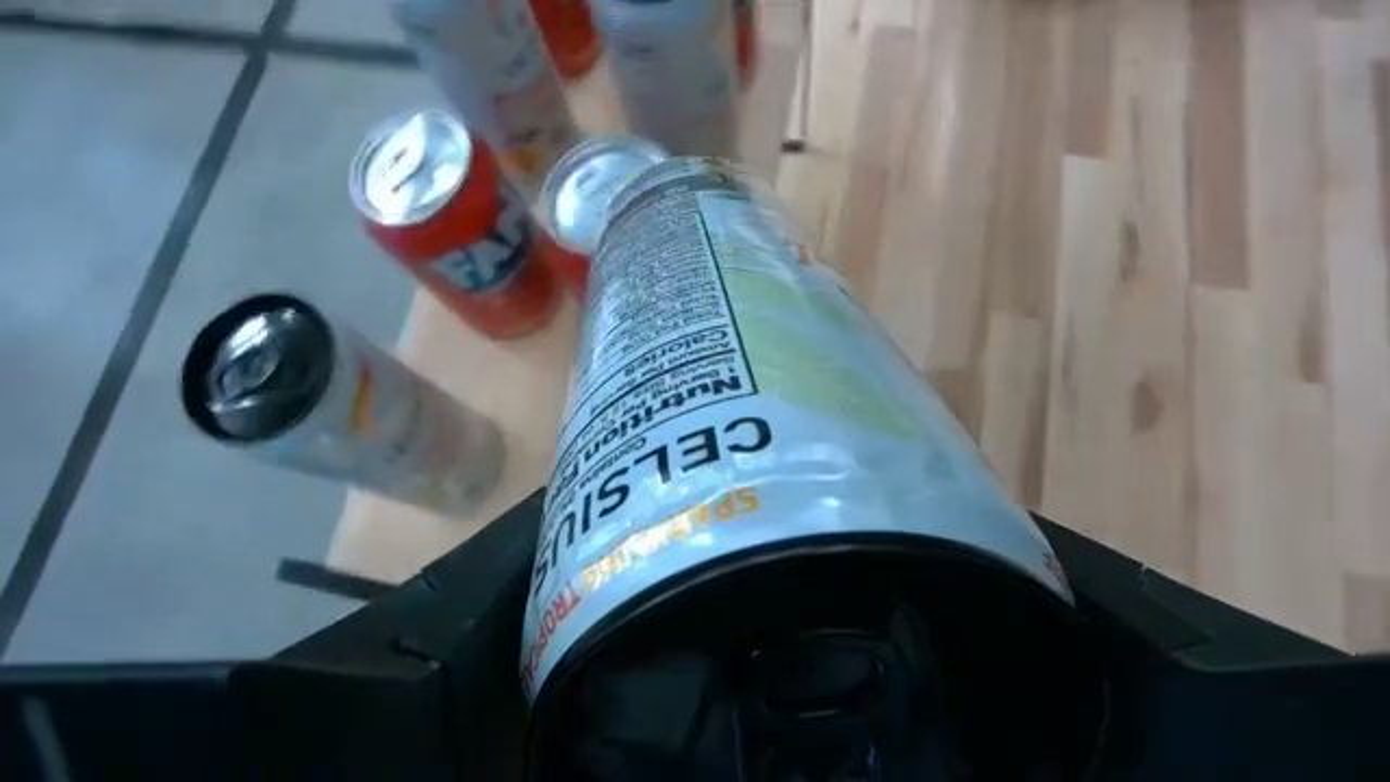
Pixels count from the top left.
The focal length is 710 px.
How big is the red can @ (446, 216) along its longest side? 12.5 cm
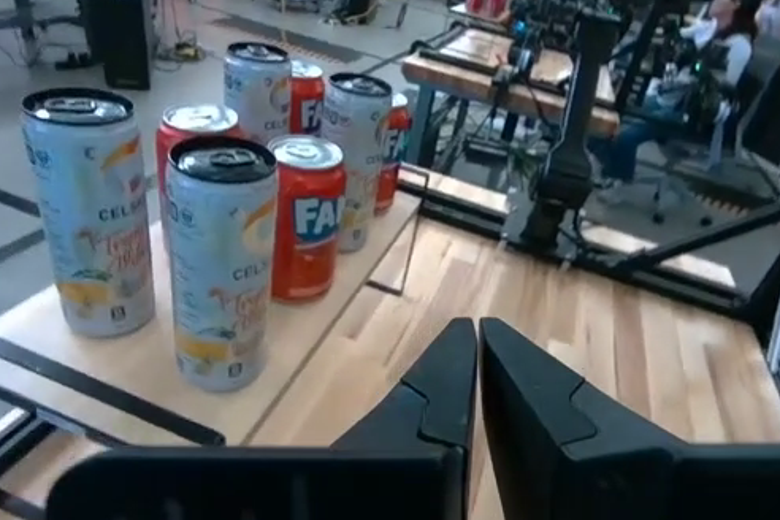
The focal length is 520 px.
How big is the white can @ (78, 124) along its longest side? 15.9 cm
